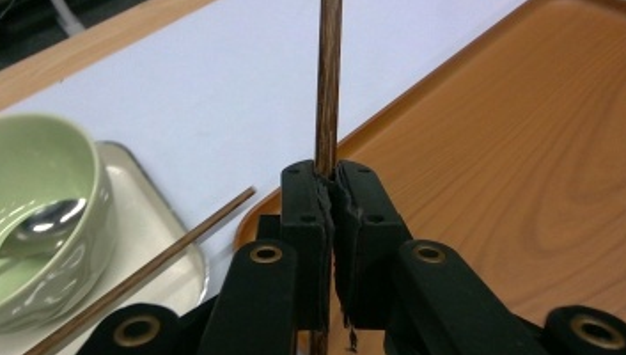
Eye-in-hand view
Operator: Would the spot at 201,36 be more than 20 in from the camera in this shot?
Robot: No
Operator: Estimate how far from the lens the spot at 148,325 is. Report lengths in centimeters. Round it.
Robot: Its depth is about 6 cm.
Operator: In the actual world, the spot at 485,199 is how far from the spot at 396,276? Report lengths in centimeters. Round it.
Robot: Roughly 18 cm.
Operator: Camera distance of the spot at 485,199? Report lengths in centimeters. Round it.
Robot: Somewhere near 23 cm.
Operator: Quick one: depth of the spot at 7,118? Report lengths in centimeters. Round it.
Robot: 20 cm.
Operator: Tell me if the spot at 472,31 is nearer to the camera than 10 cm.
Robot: No
